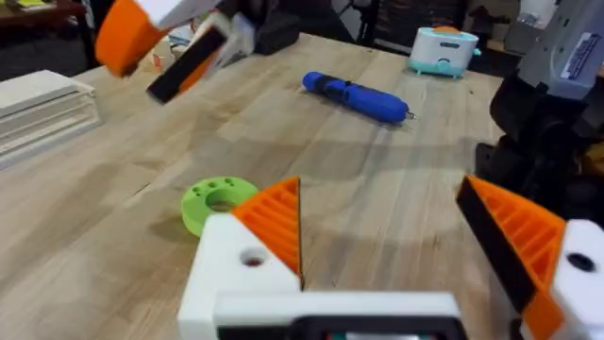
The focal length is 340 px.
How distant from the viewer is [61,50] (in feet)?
9.355

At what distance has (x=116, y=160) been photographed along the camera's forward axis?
0.443 m

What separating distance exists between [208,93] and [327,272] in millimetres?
413

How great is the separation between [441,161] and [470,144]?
8.8 centimetres

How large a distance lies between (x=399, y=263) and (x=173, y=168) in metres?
0.296

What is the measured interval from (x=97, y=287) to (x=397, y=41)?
1806 mm

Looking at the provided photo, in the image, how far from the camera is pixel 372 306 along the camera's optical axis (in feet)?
0.333

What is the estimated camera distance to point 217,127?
1.740 feet

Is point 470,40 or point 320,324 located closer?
point 320,324

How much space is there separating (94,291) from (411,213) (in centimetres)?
34.0

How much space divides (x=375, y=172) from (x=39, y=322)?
39.2 cm

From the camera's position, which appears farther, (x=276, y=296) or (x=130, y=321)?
(x=130, y=321)

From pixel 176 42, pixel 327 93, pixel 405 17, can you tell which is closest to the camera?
pixel 327 93

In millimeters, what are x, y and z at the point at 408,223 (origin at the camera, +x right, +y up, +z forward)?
(128, -59, 405)

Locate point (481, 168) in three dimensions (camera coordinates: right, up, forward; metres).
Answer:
(0.260, 0.007, 0.490)

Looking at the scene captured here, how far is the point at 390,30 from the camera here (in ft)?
5.847

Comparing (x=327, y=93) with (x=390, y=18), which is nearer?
(x=327, y=93)

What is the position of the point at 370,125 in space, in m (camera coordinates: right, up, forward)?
(0.121, 0.082, 0.586)

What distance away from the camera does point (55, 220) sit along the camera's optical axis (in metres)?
0.354

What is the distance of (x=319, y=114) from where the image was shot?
1.953 feet

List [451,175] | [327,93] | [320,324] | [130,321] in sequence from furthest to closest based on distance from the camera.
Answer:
[327,93]
[451,175]
[130,321]
[320,324]

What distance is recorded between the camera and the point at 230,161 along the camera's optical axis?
46.3cm

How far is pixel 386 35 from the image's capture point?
1.798 meters
